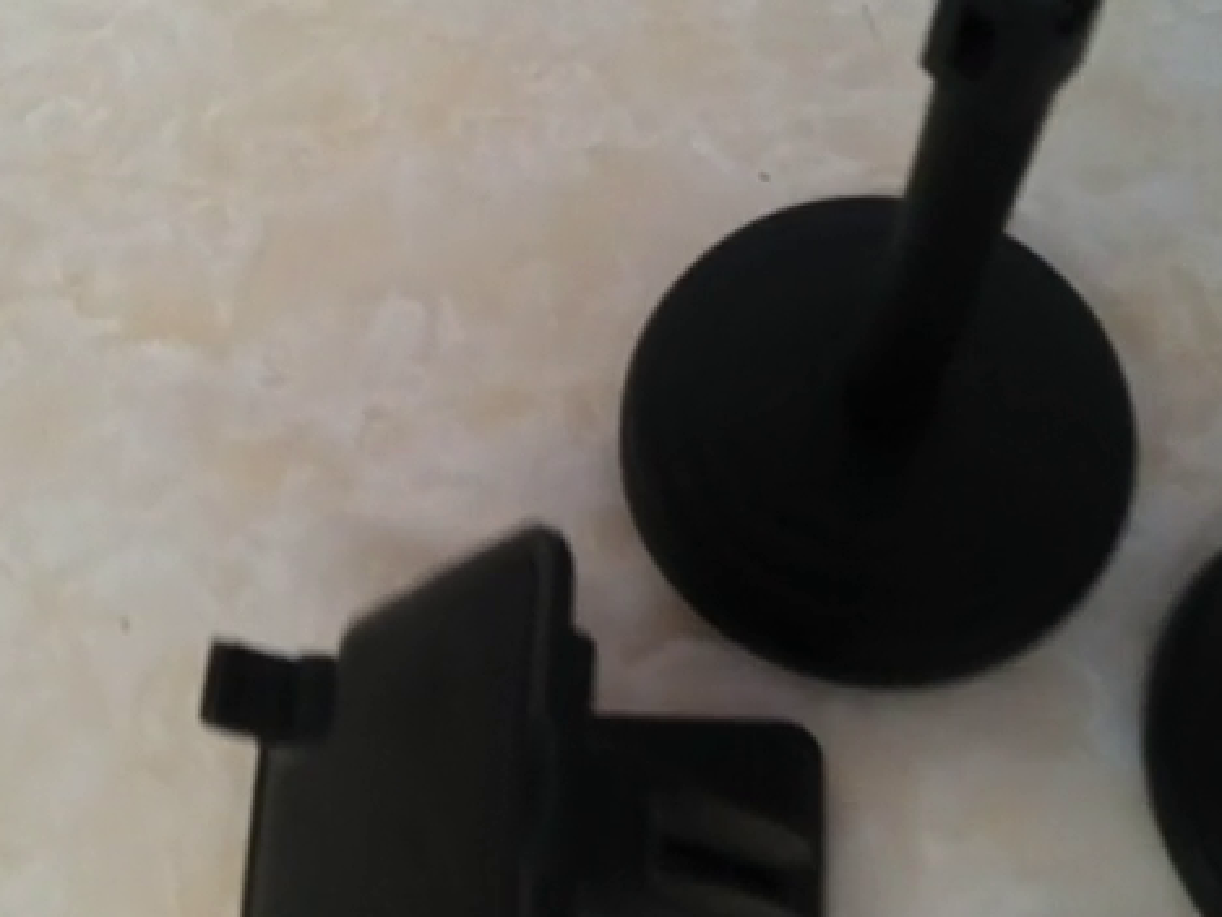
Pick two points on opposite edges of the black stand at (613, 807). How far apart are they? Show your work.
Real size ≈ 10.9 cm
Endpoints: (254, 807), (822, 807)
Size in the image = 822 - 254 = 568 px
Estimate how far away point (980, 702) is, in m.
0.264
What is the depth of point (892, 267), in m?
0.222
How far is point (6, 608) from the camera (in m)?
0.295
